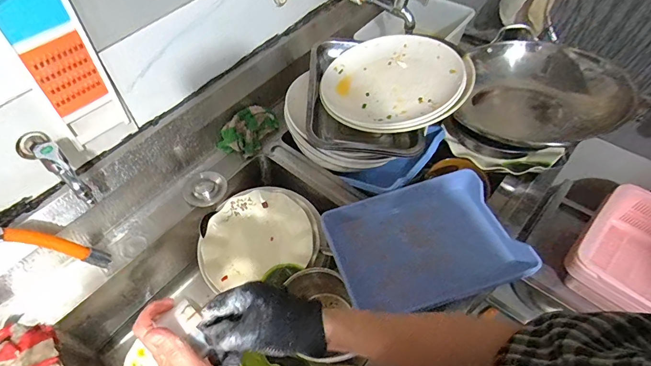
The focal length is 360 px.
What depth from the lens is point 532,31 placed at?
0.935 metres

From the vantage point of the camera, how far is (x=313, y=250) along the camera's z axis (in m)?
0.667

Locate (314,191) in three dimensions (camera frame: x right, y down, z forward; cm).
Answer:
(-2.4, 1.8, 74.0)

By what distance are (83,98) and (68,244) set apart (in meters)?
0.226

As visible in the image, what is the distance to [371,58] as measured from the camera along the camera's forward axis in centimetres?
78.9

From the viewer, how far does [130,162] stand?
0.636m

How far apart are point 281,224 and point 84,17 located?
45.6 centimetres

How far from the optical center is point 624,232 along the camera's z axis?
3.709ft

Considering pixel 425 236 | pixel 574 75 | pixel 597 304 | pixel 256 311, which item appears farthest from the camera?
pixel 597 304

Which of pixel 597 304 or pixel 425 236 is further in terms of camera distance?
pixel 597 304

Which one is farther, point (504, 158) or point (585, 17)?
point (585, 17)

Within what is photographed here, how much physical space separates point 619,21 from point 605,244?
60.2cm

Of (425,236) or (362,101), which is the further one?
(362,101)

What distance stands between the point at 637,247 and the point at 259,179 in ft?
3.572

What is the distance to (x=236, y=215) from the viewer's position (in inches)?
28.48

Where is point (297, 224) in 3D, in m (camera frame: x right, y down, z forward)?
(-0.056, 0.081, 0.699)

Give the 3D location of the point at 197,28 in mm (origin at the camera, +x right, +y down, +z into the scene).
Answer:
(-245, -293, 688)

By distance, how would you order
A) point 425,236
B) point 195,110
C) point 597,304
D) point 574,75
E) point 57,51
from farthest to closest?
point 597,304
point 574,75
point 195,110
point 425,236
point 57,51

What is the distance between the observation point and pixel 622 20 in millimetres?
945

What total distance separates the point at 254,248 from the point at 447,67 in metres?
0.503

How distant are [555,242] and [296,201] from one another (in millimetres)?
935

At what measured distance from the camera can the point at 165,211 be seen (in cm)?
70.8

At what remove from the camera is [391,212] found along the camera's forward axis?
2.127 ft
